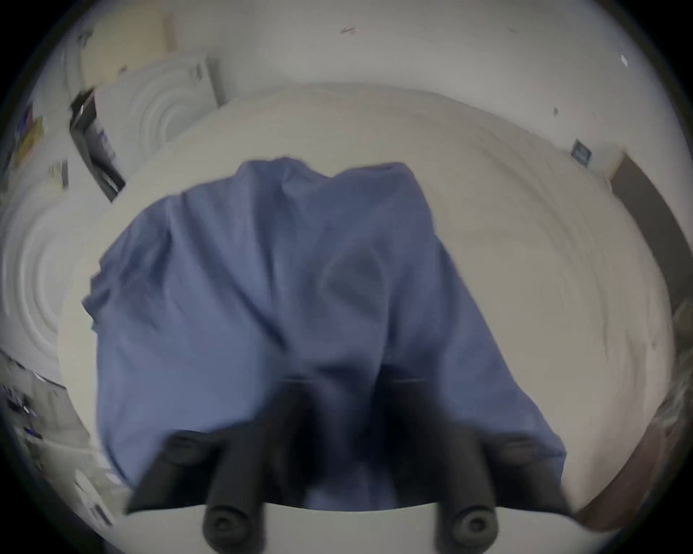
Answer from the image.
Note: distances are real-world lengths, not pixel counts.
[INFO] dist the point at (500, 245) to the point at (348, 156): 8 inches
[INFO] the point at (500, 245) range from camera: 6 inches
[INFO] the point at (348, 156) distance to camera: 9 inches
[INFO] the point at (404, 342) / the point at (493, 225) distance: 6 inches
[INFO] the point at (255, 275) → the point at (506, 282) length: 8 inches
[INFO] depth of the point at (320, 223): 6 inches
